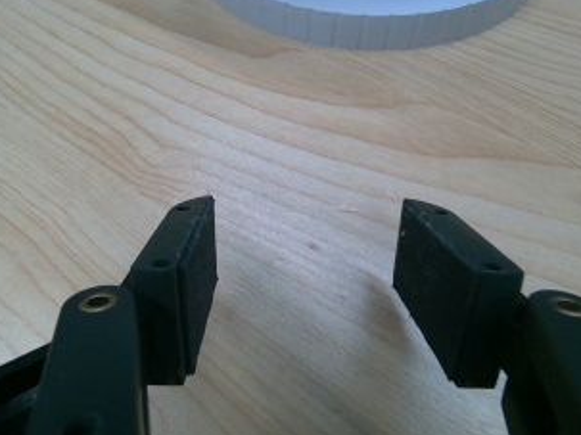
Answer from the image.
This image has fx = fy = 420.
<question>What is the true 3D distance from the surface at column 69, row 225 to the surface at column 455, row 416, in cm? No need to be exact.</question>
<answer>approximately 12 cm</answer>
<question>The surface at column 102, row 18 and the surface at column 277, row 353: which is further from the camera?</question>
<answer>the surface at column 102, row 18</answer>
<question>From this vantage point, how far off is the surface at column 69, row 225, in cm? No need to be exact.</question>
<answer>approximately 13 cm</answer>
